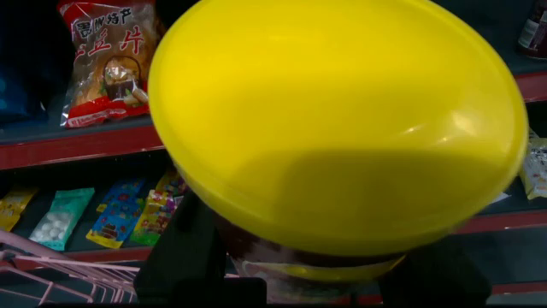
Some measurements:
Estimate the distance that separates the spot at [100, 191] and the spot at [97, 57]. In cm, please. Don't use digits. sixty-one centimetres
Straight-line distance, the spot at [113, 111] to the spot at [12, 197] (cm)? Don't use digits. ninety-five centimetres
Distance, the spot at [110, 196] to the spot at [79, 217] (cm)? Don't use digits. thirteen centimetres
Is the spot at [97, 57] nearer to the camera than the spot at [100, 191], or the other way round? the spot at [97, 57]
Estimate the distance from the camera to the spot at [79, 217]. In cm, please. Don't use digits. eighty-seven centimetres
Let me know the depth of the spot at [113, 111]. In cm, please. Don't use digits. forty-five centimetres
Guess how far the spot at [85, 196] is from the lens. In cm, please. Don't use digits. ninety-one centimetres
